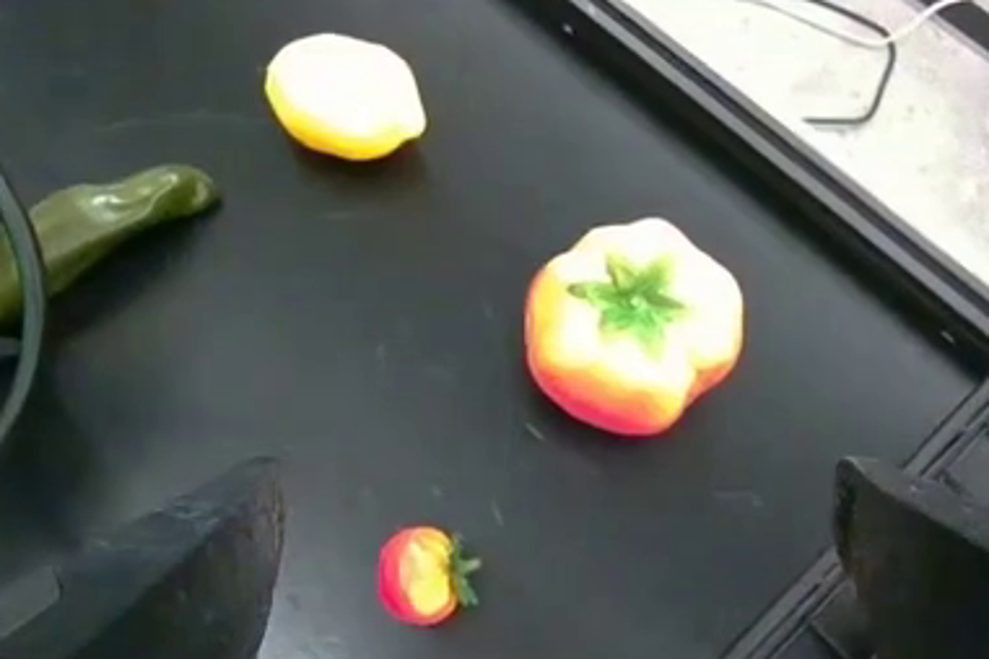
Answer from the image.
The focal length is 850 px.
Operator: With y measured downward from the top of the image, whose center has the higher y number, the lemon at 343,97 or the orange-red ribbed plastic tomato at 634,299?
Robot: The orange-red ribbed plastic tomato
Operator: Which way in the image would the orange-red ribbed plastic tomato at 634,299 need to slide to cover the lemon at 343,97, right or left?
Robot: Left
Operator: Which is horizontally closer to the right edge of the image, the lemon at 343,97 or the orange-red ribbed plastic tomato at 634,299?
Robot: The orange-red ribbed plastic tomato
